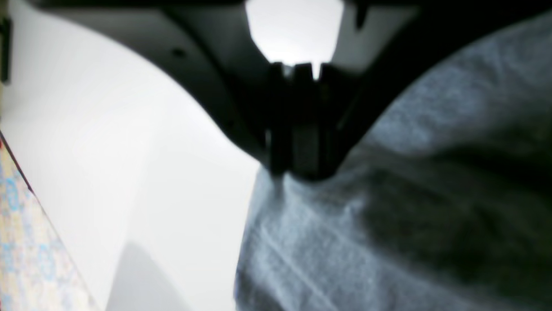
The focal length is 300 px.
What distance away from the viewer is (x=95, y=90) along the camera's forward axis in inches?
18.03

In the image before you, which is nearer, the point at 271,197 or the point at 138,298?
the point at 271,197

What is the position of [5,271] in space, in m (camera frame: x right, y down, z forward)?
(-0.723, 0.309, 0.869)

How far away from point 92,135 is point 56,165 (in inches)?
6.02

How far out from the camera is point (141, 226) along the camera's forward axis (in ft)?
1.400

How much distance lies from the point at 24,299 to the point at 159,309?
60.9 centimetres

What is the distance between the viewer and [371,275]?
23.4cm

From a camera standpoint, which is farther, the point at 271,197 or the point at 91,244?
the point at 91,244

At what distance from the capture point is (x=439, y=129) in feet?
0.630

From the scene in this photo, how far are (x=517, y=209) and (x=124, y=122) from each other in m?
0.431

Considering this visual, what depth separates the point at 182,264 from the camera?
0.381 metres

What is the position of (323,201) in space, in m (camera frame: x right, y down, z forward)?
(0.039, 0.038, 0.248)

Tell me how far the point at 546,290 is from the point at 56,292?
0.779 m

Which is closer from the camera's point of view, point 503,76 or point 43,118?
point 503,76

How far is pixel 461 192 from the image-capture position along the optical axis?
0.180 metres

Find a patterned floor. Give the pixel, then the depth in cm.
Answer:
(28, 250), 72.0 cm

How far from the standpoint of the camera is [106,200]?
1.557ft

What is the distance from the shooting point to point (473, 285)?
18.0 centimetres
